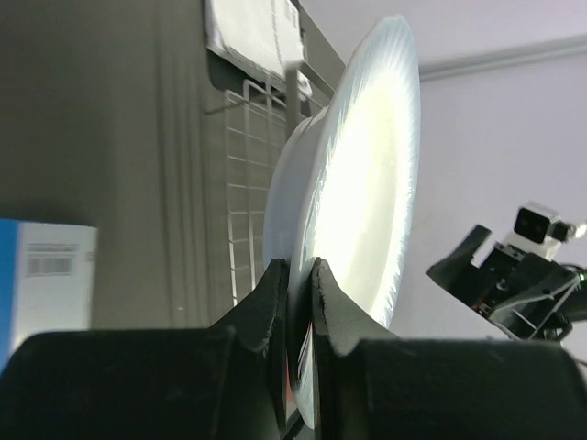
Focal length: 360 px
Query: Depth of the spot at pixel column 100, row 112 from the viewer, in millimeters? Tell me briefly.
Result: Approximately 264 mm.
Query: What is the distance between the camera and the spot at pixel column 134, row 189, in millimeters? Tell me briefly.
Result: Close to 291 mm.
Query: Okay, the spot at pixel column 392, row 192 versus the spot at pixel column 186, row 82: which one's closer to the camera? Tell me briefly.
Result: The spot at pixel column 392, row 192, I think.
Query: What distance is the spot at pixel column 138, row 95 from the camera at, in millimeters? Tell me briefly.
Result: It's 299 mm away.
